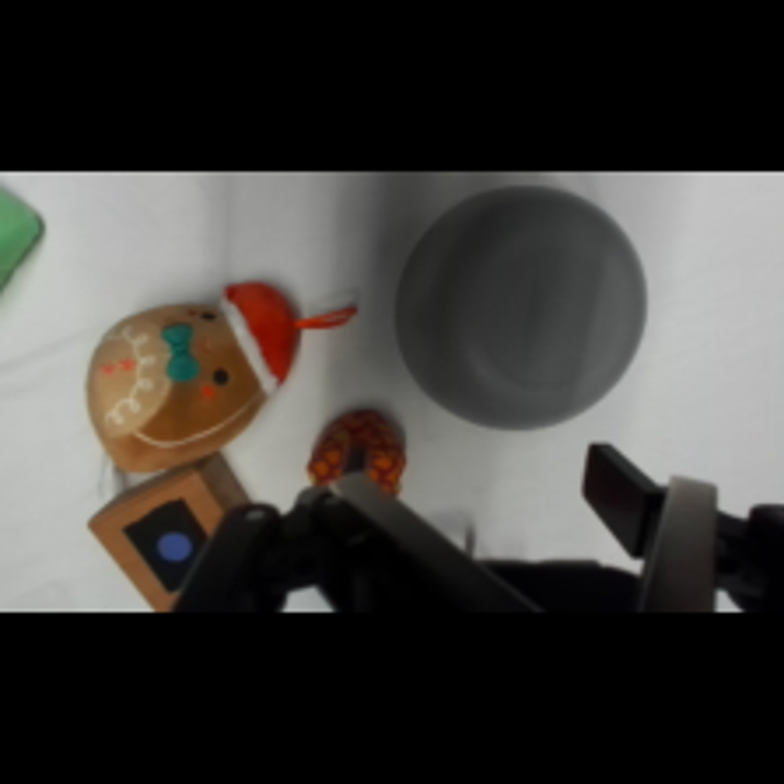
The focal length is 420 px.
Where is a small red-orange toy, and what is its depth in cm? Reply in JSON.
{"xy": [379, 460], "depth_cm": 28.0}
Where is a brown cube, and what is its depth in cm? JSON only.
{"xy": [152, 533], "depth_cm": 29.5}
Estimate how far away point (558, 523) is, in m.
0.357
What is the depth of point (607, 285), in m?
0.255
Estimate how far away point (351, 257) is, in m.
0.296
